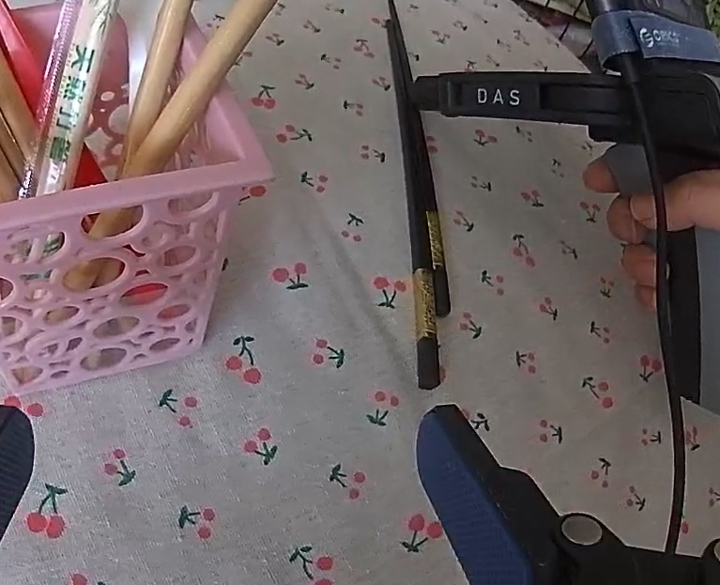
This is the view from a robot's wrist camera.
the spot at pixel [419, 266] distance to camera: 9.8 inches
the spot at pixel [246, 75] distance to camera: 11.1 inches
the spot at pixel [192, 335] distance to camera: 7.2 inches
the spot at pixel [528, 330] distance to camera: 10.0 inches
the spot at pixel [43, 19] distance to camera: 5.0 inches
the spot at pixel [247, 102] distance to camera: 10.7 inches
